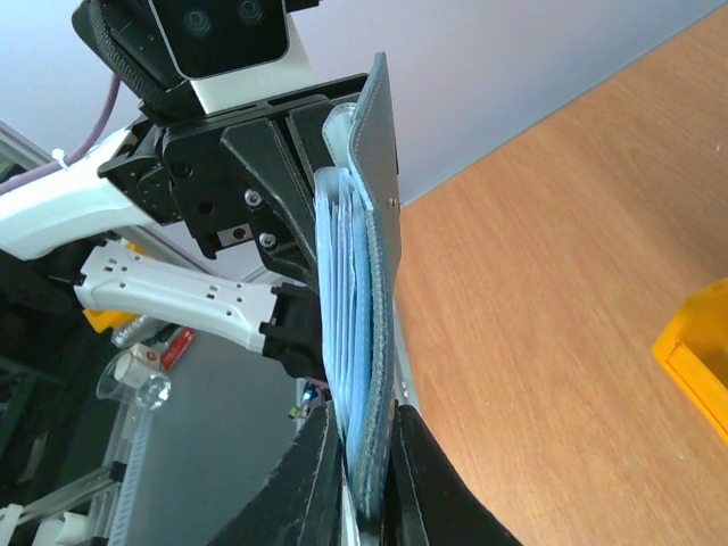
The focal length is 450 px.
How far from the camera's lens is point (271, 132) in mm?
165

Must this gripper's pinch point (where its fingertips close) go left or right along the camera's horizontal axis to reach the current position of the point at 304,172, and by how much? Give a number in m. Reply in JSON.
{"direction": "left", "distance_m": 0.021}

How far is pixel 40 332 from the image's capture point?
12.564 feet

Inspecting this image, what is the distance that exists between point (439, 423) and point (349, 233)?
0.417 metres

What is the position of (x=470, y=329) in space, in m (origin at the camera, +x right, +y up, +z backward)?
(0.125, -0.068, -0.509)

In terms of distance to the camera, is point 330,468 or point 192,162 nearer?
point 330,468

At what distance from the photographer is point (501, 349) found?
0.471 metres

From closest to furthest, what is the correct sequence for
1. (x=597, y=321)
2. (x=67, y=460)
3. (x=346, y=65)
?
(x=597, y=321) → (x=346, y=65) → (x=67, y=460)

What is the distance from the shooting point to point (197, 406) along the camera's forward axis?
731 millimetres

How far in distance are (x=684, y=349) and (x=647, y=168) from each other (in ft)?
0.796

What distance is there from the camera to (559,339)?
17.34 inches

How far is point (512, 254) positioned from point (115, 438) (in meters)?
0.780

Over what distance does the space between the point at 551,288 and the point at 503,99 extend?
1.125ft

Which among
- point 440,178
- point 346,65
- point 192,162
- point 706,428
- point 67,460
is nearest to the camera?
point 192,162

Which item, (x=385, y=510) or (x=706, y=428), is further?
(x=706, y=428)

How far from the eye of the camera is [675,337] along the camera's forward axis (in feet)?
1.102

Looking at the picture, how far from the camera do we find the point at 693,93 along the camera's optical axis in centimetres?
50.8

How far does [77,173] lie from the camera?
0.325 m

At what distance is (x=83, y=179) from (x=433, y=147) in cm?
52.7

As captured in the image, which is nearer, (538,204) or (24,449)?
(538,204)

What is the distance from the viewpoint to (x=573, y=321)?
1.448 ft

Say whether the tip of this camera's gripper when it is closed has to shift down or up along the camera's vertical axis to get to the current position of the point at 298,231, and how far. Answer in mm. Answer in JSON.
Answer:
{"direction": "up", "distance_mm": 46}

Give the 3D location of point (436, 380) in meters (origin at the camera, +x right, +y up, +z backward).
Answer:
(0.084, -0.123, -0.498)

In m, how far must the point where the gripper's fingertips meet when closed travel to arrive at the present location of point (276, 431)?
0.542

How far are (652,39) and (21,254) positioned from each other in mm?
828

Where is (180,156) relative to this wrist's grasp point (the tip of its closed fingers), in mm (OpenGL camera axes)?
(-70, 78, -77)

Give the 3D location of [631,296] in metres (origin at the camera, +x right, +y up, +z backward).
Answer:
(0.257, -0.025, -0.421)
